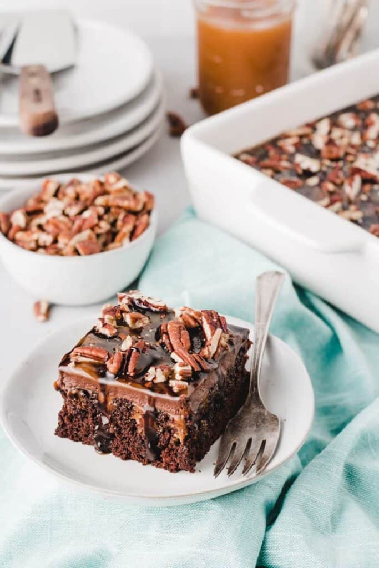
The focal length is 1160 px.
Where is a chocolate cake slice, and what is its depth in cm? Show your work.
Location: (152, 383)
Edges: (62, 406), (244, 357)
Apparent span = sqrt((244 - 62)**2 + (406 - 357)**2) = 188 px
Physical span ~ 11.9 cm
Depth = focal length * physical span / apparent span = 1160 * 11.9 / 188 = 73.4 cm
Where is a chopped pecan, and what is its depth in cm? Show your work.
Location: (141, 301)
Edges: (117, 294), (167, 308)
Apparent span = sqrt((167 - 117)**2 + (308 - 294)**2) = 52 px
Physical span ~ 3.4 cm
Depth = focal length * physical span / apparent span = 1160 * 3.4 / 52 = 75.8 cm
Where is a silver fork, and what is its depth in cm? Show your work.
Location: (254, 412)
Edges: (243, 474), (273, 271)
Apparent span = sqrt((273 - 243)**2 + (474 - 271)**2) = 205 px
Physical span ~ 13.1 cm
Depth = focal length * physical span / apparent span = 1160 * 13.1 / 205 = 74.1 cm
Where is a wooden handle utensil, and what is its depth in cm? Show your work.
Location: (37, 101)
Edges: (33, 65), (40, 136)
Apparent span = sqrt((40 - 33)**2 + (136 - 65)**2) = 71 px
Physical span ~ 6.0 cm
Depth = focal length * physical span / apparent span = 1160 * 6.0 / 71 = 98.0 cm
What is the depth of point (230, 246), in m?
0.93
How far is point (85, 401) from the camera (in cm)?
74.0
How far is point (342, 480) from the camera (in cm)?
74.9
